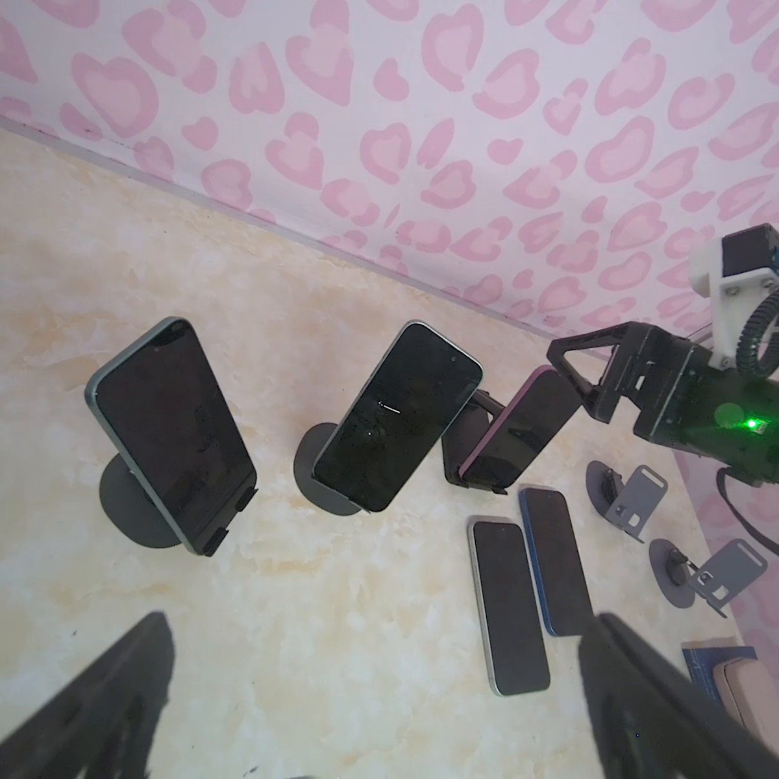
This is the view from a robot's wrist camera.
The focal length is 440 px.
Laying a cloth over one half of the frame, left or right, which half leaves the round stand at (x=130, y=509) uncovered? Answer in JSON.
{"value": "right"}
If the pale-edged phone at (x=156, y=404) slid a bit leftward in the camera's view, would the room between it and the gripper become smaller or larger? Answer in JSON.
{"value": "larger"}
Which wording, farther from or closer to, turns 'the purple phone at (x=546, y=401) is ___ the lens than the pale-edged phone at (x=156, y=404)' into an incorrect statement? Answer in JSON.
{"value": "closer to"}
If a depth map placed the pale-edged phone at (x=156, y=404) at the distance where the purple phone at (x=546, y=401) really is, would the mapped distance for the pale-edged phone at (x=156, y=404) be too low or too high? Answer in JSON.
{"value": "too high"}
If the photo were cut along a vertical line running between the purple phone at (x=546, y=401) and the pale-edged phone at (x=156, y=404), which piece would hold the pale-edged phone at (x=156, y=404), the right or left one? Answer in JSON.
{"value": "left"}
